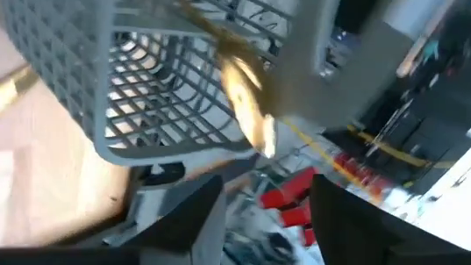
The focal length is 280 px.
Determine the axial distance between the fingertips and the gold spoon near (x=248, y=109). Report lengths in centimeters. 5.7
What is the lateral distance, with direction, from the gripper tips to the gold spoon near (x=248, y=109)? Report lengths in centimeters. 0.4 to the left
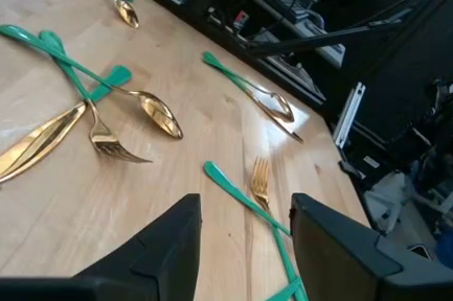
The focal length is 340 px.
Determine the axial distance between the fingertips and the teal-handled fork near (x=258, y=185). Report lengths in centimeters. 24.8
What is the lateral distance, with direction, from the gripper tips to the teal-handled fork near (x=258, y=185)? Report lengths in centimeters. 3.9 to the right
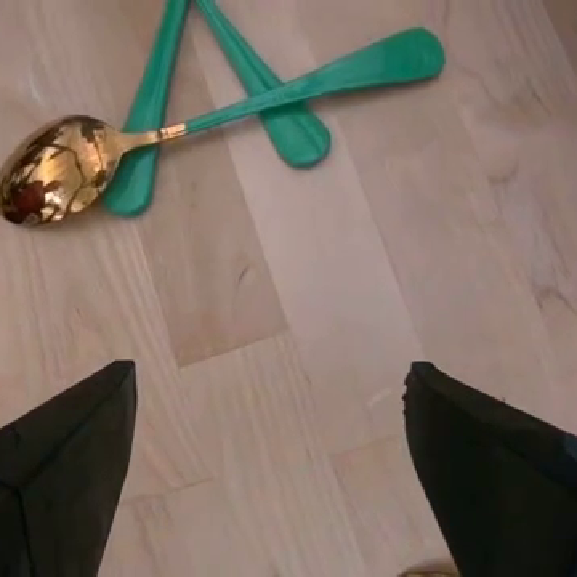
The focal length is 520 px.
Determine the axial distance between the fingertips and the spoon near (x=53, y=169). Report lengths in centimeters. 12.4
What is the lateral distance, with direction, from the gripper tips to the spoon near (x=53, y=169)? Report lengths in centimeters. 8.1 to the left
